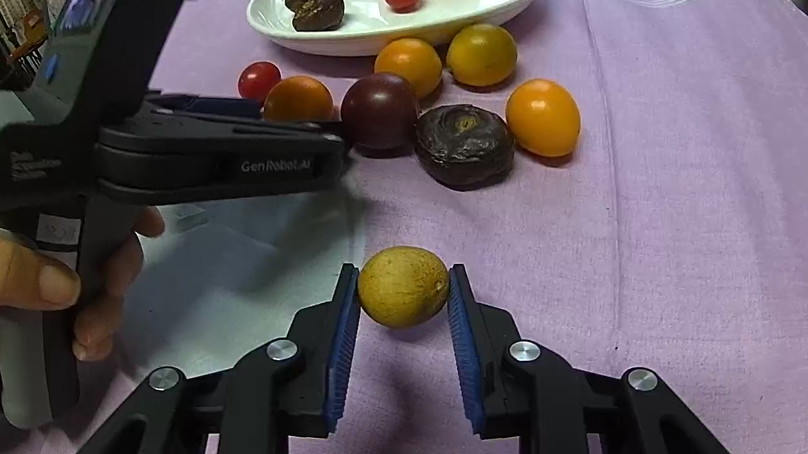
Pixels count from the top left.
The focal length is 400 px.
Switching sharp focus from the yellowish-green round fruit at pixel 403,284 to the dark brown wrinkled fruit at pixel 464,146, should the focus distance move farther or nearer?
farther
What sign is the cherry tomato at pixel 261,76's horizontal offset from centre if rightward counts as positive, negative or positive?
negative
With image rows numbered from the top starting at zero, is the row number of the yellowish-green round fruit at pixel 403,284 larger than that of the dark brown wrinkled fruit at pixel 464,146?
yes
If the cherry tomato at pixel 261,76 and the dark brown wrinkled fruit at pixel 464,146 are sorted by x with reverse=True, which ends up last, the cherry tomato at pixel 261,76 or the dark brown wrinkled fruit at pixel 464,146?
the cherry tomato
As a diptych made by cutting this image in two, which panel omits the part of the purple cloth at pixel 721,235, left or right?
left
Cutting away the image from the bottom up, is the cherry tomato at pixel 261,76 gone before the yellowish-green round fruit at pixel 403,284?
no
